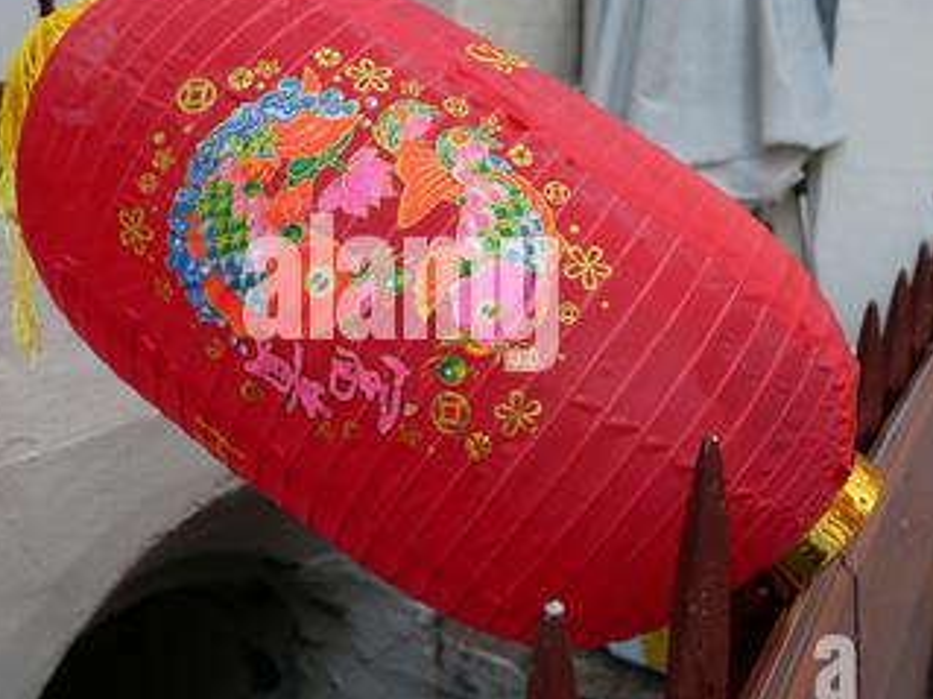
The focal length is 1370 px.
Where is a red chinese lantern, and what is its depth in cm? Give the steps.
Pixel: (428, 413)
Edge pixels: (24, 57), (814, 519)
Span in the image = √((814 - 24)² + (519 - 57)²) = 915 px
Real span ≈ 46.4 cm
Distance = focal length · real span / span in the image = 1370 · 46.4 / 915 = 69.5 cm
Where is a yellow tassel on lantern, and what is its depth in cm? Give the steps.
Pixel: (10, 162)
Edge pixels: (27, 358), (42, 19)
Span in the image = √((42 - 27)² + (358 - 19)²) = 339 px
Real span ≈ 19.5 cm
Distance = focal length · real span / span in the image = 1370 · 19.5 / 339 = 78.8 cm
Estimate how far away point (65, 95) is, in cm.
73.9
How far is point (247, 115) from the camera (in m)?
0.697
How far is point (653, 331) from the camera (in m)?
0.677
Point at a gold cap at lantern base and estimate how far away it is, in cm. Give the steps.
Pixel: (832, 530)
Edge pixels: (782, 589), (878, 472)
Span in the image = √((878 - 782)² + (589 - 472)²) = 151 px
Real span ≈ 8.4 cm
Distance = focal length · real span / span in the image = 1370 · 8.4 / 151 = 76.2 cm
